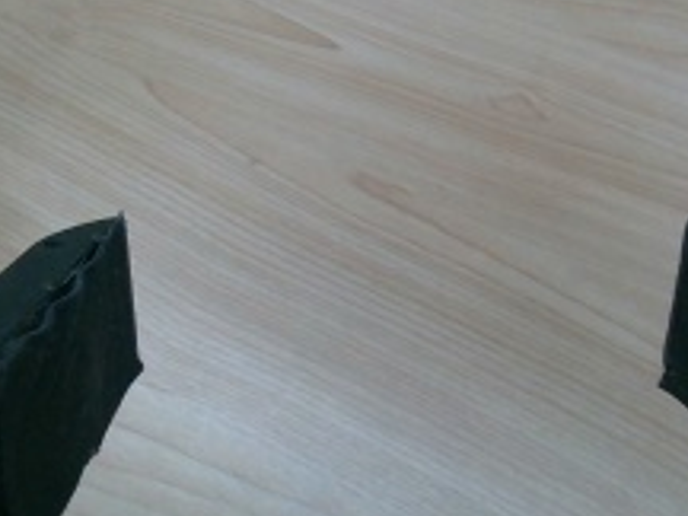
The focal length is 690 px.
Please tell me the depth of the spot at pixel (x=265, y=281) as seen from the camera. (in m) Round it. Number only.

0.22

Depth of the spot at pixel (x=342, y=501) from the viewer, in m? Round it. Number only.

0.19

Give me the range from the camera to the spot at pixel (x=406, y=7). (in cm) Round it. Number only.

28

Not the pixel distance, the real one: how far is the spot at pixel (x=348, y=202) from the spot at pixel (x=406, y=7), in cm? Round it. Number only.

10

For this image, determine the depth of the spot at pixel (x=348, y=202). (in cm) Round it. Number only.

23

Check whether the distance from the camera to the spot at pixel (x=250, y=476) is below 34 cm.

yes

